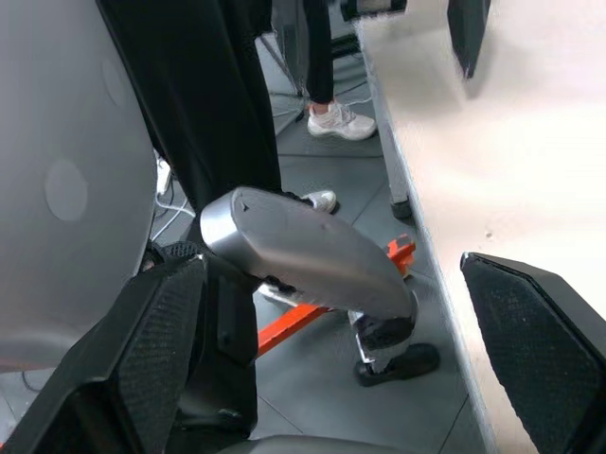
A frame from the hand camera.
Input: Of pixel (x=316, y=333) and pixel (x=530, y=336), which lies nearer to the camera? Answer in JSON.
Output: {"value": "pixel (x=530, y=336)"}
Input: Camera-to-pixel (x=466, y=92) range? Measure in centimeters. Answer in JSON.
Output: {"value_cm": 17.5}
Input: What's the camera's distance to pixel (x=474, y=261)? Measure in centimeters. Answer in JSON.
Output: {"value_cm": 9.4}
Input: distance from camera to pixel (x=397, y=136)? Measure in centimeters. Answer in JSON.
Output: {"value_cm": 17.3}
